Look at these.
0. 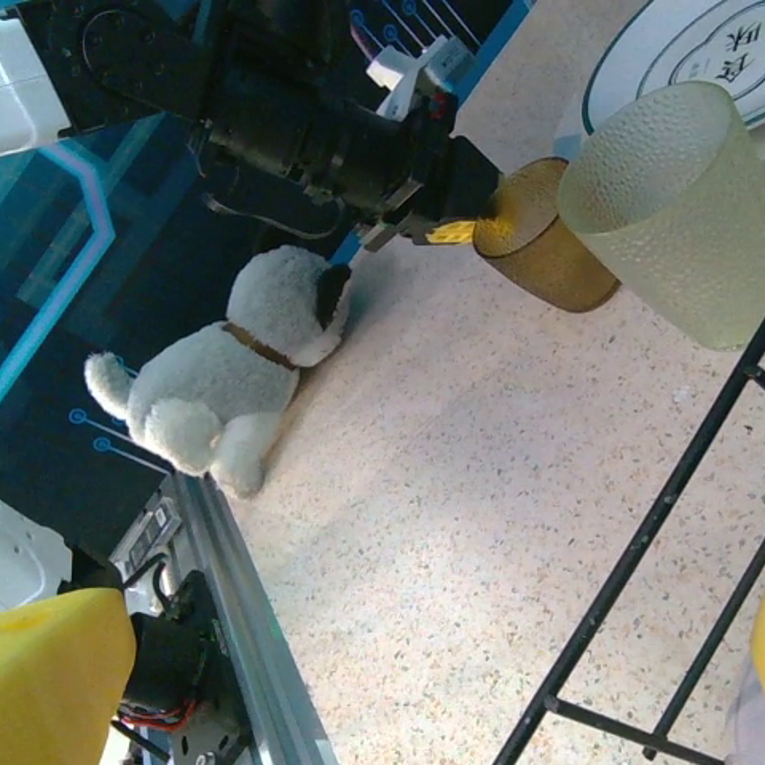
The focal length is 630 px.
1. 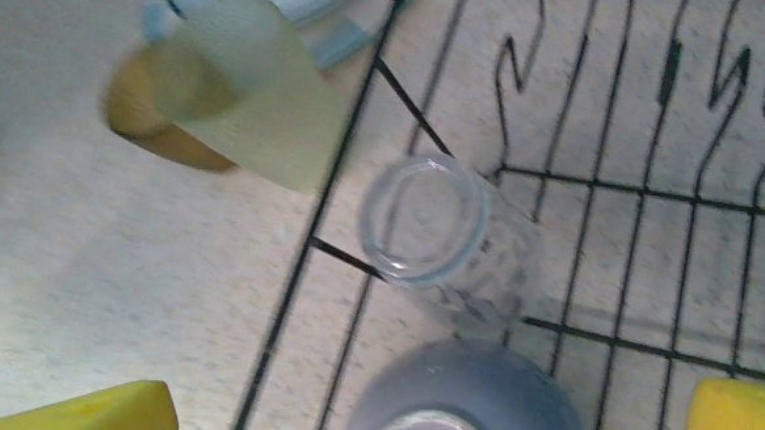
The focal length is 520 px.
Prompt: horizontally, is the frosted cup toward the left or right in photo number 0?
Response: right

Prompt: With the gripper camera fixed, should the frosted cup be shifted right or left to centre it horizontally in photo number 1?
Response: right

